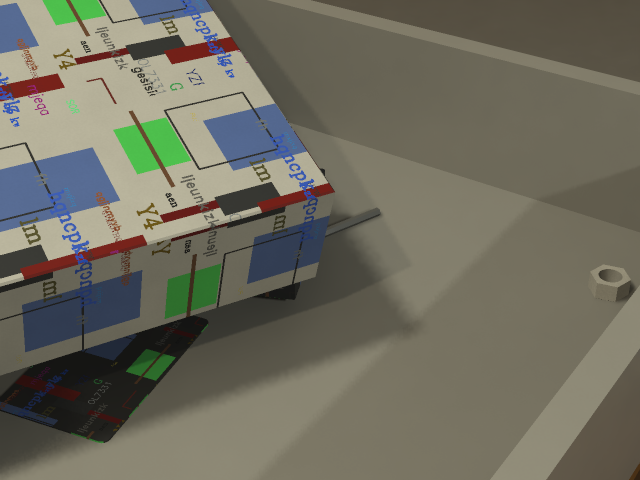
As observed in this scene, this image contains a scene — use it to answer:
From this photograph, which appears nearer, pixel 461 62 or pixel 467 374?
pixel 467 374

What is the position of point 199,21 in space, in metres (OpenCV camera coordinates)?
(-0.053, -0.096, 0.510)

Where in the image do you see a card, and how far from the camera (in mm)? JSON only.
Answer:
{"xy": [100, 381], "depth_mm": 478}

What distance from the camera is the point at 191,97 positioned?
0.477m

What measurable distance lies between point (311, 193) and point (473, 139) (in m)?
0.177

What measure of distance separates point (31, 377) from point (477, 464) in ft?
0.611

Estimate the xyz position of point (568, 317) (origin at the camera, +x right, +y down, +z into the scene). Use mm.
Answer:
(111, 34, 515)

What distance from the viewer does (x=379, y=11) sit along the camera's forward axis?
2.528 metres

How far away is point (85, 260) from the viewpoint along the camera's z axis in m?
0.414

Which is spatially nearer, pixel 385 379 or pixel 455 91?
pixel 385 379

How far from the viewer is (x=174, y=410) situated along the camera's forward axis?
464 millimetres

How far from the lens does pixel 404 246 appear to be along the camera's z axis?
563 millimetres

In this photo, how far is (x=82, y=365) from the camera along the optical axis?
48.6cm

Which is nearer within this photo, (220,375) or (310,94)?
(220,375)

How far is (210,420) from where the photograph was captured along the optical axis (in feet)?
1.505

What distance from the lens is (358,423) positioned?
0.457 m

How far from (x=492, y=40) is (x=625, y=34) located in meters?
0.283
